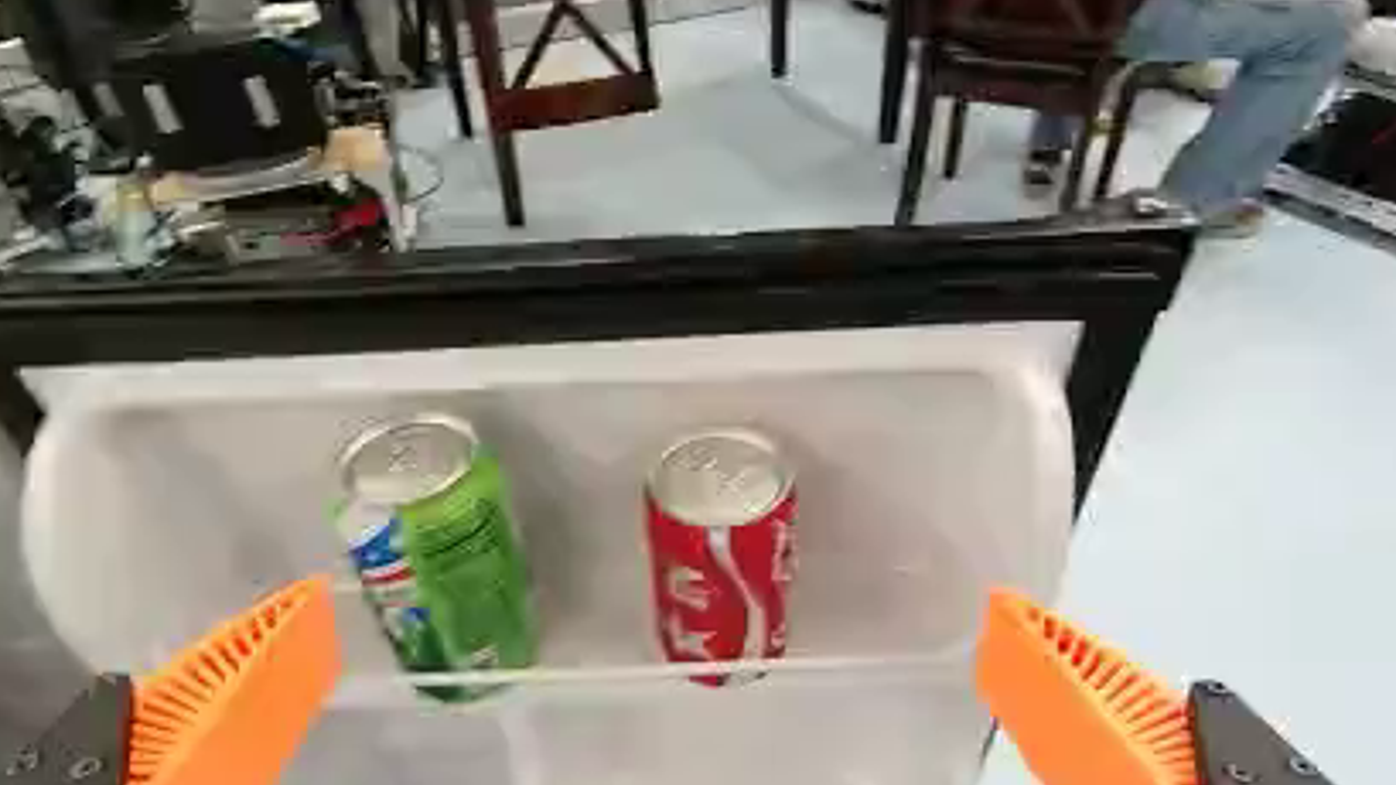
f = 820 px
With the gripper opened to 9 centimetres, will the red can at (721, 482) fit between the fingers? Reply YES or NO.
YES
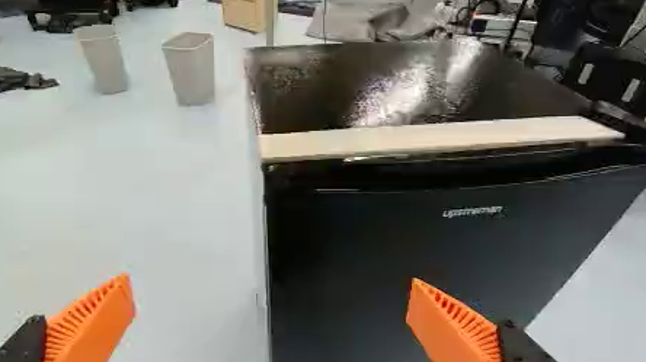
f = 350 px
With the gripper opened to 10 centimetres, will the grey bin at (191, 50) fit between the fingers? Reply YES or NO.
NO
